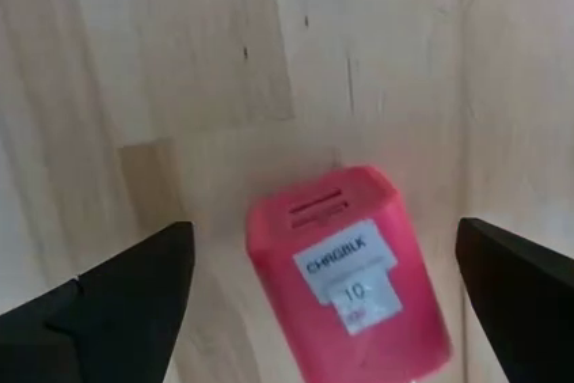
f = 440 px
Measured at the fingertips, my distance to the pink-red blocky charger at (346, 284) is 1 inch.
